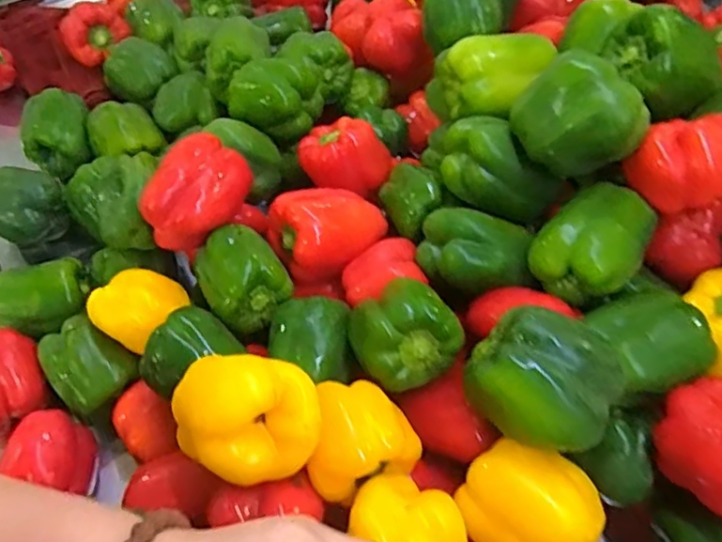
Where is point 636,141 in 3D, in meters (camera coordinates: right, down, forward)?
(0.195, -0.092, 0.465)

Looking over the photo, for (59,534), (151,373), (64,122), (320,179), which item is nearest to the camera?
(59,534)

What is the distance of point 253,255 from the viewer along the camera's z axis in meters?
0.521

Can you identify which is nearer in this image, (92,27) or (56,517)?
(56,517)

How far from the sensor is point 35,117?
69.7 centimetres

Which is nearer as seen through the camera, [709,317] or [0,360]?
[709,317]

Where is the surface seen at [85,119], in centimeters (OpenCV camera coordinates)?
(-31.0, -17.0, 69.7)

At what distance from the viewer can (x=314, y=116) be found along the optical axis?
647mm

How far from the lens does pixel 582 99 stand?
0.452 meters

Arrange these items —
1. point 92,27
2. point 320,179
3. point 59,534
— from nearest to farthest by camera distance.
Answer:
point 59,534
point 320,179
point 92,27

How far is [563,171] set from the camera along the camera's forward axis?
48.4 cm

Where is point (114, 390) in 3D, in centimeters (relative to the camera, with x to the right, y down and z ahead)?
(-21.0, 10.1, 52.4)

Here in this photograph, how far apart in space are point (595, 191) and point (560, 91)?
84 mm

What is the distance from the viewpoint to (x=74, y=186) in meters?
0.635

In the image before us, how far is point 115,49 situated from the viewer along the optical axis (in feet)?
2.517

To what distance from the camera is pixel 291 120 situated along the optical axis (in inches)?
24.93

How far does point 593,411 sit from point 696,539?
12.0 cm

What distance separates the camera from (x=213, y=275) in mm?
507

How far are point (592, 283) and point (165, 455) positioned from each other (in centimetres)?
35.3

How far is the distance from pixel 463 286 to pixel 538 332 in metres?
0.120

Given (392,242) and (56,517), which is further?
(392,242)

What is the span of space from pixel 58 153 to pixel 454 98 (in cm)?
45.4

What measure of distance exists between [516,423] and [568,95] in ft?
0.752
